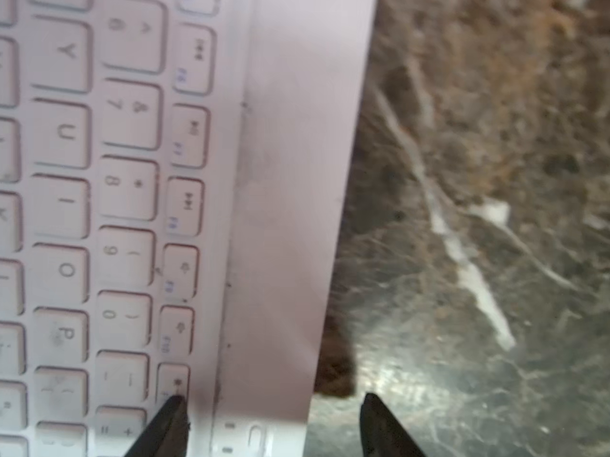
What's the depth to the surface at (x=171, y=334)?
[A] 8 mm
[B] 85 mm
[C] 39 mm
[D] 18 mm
B
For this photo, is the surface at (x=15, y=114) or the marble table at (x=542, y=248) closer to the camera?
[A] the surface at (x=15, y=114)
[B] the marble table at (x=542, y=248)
A
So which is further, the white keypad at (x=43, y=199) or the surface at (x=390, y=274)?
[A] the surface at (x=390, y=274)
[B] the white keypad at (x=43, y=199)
A
